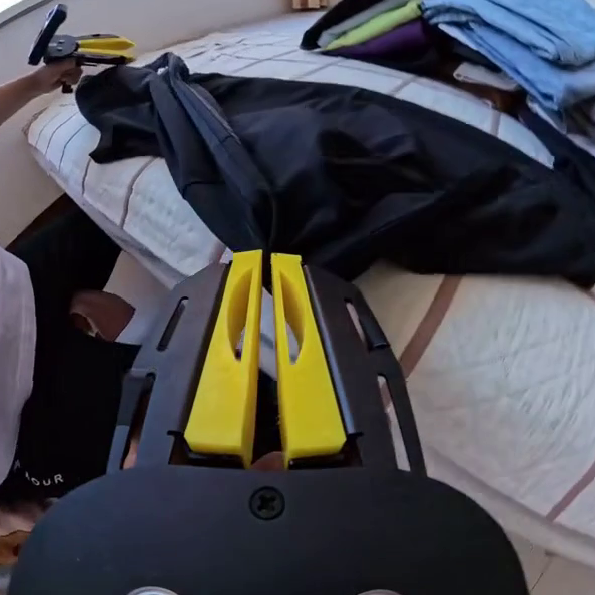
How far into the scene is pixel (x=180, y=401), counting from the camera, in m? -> 0.06 metres
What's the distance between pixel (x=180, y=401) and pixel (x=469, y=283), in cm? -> 20 centimetres
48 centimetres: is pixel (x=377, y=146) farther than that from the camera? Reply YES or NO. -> NO
